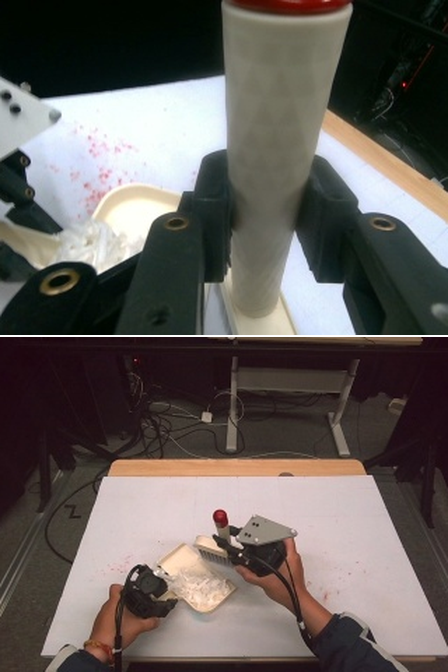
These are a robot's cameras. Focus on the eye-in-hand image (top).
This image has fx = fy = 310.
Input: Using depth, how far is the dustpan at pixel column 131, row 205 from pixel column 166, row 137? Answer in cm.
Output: 11.9
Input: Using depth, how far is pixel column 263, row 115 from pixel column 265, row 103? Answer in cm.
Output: 0.3
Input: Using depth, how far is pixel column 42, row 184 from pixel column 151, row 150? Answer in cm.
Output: 11.3
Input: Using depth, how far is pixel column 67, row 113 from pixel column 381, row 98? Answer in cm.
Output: 171.5
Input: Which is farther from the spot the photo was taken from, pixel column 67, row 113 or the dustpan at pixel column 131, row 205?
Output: pixel column 67, row 113
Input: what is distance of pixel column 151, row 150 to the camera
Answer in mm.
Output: 353
